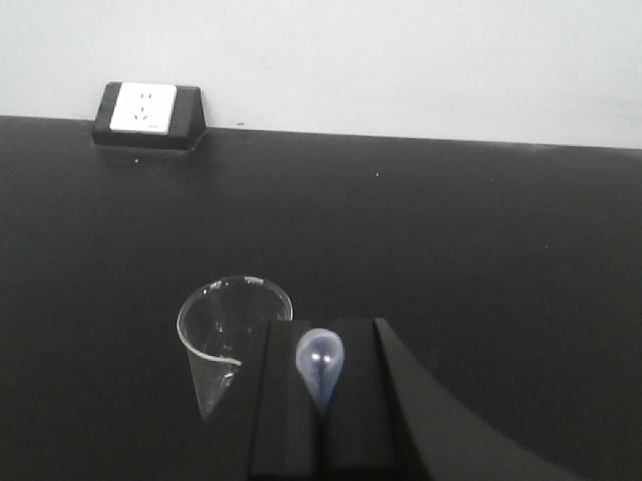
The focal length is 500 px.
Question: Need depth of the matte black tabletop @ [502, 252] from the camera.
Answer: about 53.9 cm

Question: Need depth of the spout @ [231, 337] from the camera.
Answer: about 36.6 cm

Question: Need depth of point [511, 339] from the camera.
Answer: about 43.6 cm

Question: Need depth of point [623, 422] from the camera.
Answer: about 37.0 cm

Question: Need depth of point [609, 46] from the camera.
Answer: about 67.4 cm

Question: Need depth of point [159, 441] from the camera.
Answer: about 35.2 cm

